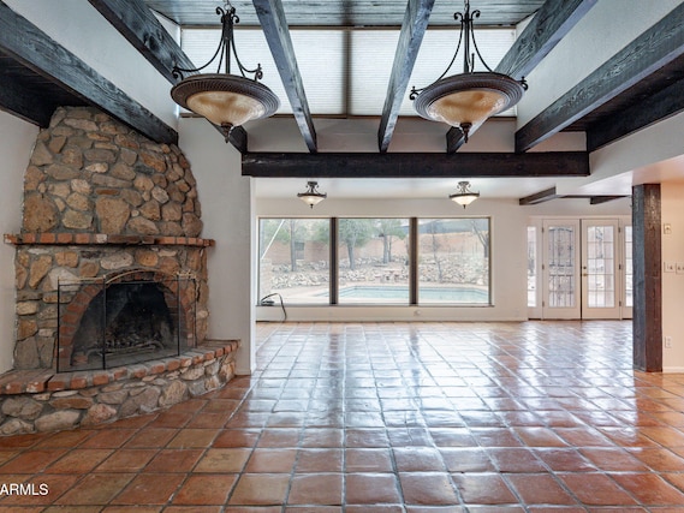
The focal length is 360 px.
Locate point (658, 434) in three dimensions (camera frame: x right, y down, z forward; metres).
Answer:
(2.35, 1.32, 2.67)

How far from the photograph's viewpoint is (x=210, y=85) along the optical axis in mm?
2032

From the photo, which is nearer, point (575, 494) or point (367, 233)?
point (575, 494)

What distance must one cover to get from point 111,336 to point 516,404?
383cm

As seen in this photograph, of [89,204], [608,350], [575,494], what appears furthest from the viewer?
[608,350]

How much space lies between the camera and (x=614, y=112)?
366 cm

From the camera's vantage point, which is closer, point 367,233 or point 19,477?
point 19,477

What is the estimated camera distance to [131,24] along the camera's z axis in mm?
2104

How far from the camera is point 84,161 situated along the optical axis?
3.22 m

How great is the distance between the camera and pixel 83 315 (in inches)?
125

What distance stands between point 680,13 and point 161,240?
4157 millimetres

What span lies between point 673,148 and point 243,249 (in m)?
4.23

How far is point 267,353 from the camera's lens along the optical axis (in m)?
4.93

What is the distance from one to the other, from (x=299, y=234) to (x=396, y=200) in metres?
2.12

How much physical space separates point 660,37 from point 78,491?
4.42m

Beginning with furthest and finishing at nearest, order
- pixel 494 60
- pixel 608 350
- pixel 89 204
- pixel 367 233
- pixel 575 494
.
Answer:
pixel 367 233, pixel 608 350, pixel 494 60, pixel 89 204, pixel 575 494

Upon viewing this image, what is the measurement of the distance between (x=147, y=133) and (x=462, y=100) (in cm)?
297

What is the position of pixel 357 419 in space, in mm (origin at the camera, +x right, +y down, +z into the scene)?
(127, 1325, 2932)

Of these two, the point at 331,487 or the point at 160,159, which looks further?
the point at 160,159

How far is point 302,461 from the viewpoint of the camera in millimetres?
2361

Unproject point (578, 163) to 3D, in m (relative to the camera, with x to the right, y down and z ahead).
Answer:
(2.83, -1.11, 4.30)

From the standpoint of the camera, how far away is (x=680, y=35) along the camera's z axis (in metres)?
2.07

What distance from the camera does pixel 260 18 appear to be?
1899 mm
